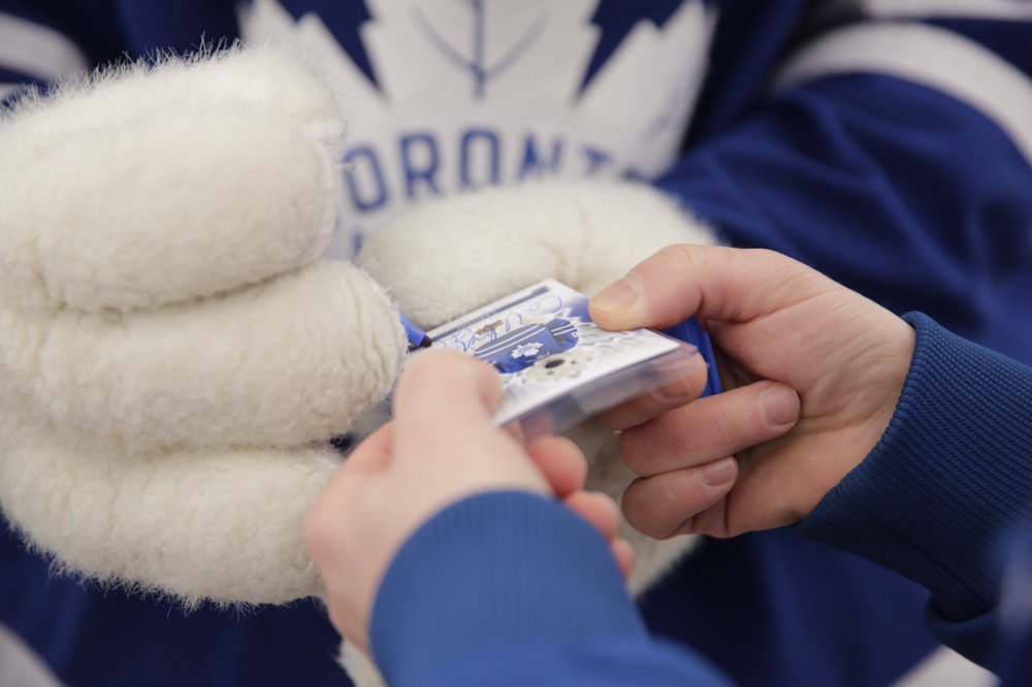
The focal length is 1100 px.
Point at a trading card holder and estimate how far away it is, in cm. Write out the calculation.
Location: (557, 346)
Edges: (433, 346), (714, 368)
Size in the image = √((714 − 433)² + (368 − 346)²) = 282 px
Real size ≈ 8.5 cm
Distance from the camera = focal length × real size ÷ size in the image = 1100 × 8.5 ÷ 282 = 33.2 cm
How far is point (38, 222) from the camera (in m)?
0.278
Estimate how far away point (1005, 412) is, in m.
0.377
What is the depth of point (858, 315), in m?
0.386
